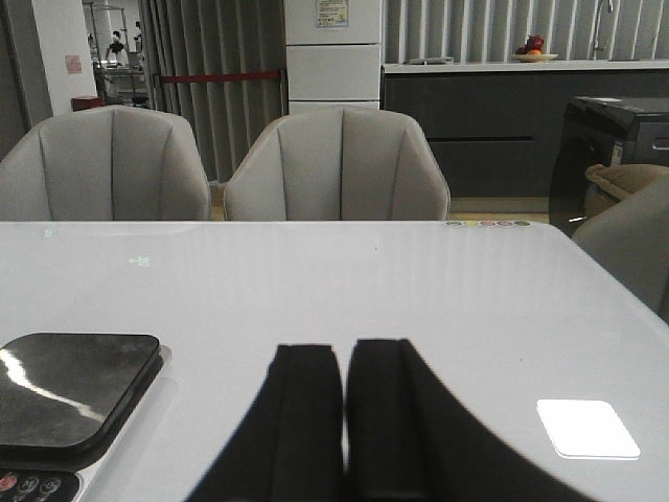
**the spot at pixel column 317, row 45 further from lens than the spot at pixel column 369, row 110**
Yes

**Using depth, how far is the spot at pixel column 275, row 471 from the spot at pixel column 327, row 21?**
Around 3.149 m, point to point.

**Need depth of the spot at pixel column 191, row 369 from the camera.**
Roughly 0.473 m from the viewpoint.

**Estimate the distance between the camera and the spot at pixel column 275, row 471.**
Around 0.076 m.

**Does the gap between the lens and the spot at pixel column 327, row 21 exceed 1 m?**
Yes

**Taking the spot at pixel column 417, row 226 as the closer one, how much farther is the spot at pixel column 82, row 197?**
Approximately 0.322 m.

